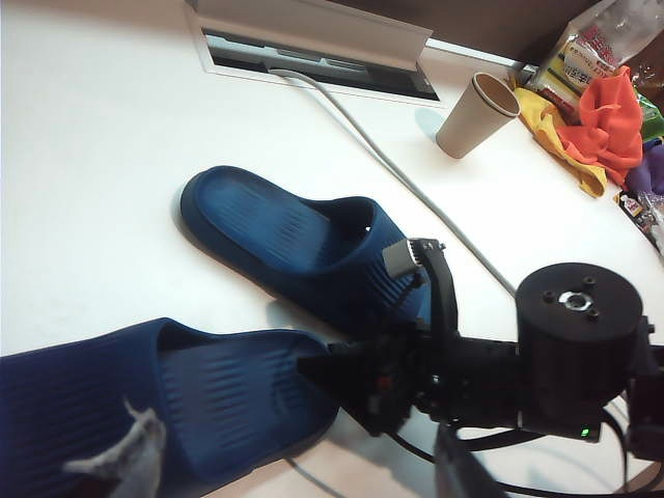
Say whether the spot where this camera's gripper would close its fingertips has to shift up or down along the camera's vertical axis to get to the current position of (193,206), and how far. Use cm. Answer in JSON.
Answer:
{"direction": "up", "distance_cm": 7.4}

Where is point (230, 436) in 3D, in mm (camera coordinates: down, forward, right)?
(123, 311, -72)

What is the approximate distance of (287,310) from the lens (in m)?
0.41

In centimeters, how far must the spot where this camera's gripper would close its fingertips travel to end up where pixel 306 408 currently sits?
26.5

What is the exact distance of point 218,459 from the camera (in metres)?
0.30

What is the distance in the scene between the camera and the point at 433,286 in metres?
0.33

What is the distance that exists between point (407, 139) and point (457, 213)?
0.414 feet

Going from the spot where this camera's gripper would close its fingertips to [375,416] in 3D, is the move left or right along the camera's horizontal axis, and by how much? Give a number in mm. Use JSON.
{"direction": "right", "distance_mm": 31}

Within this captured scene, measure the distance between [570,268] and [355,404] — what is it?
16.4cm

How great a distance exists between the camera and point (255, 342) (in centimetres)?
35.6

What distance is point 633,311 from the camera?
243mm

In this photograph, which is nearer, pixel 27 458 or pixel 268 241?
pixel 27 458

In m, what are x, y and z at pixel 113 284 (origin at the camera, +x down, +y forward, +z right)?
(0.026, 0.352, -0.169)

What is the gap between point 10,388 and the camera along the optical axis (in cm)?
24.0

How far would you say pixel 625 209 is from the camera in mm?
854

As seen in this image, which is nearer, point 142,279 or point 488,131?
point 142,279

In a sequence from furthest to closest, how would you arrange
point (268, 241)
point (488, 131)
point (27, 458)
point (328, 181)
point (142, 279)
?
point (488, 131) → point (328, 181) → point (268, 241) → point (142, 279) → point (27, 458)

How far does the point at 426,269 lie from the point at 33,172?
311 mm

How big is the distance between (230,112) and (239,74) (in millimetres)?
70

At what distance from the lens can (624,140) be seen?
0.84m

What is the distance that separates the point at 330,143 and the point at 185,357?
0.33 meters

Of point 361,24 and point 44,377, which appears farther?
point 361,24

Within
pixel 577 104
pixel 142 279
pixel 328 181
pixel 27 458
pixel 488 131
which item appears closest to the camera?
pixel 27 458

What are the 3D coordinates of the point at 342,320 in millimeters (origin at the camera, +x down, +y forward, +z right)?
(61, 408, 2)

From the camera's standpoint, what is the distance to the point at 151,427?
0.25 m

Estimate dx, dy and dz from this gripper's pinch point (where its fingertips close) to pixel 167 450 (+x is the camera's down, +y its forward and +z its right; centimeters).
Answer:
(6.7, 15.2, -8.1)

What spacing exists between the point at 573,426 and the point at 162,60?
0.50m
